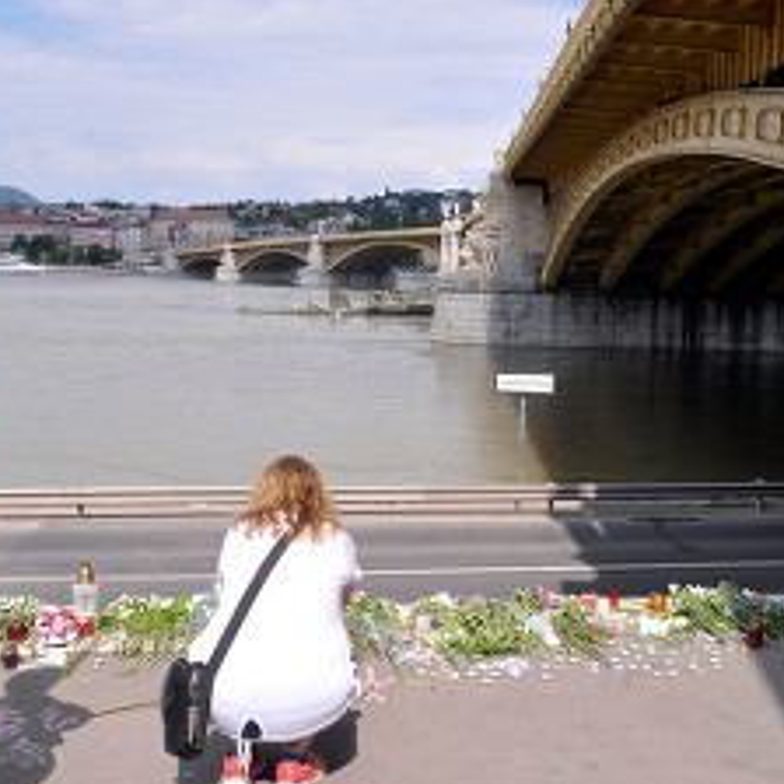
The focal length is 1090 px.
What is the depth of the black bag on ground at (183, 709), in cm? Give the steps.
Opposite edges: (180, 657), (188, 761)
Real size ≈ 30.0 cm
Size in pixels = sqrt((188 - 180)^2 + (761 - 657)^2) = 104 px
Distance from the camera = focal length * real size / size in pixels = 1090 * 30.0 / 104 = 314.4 cm
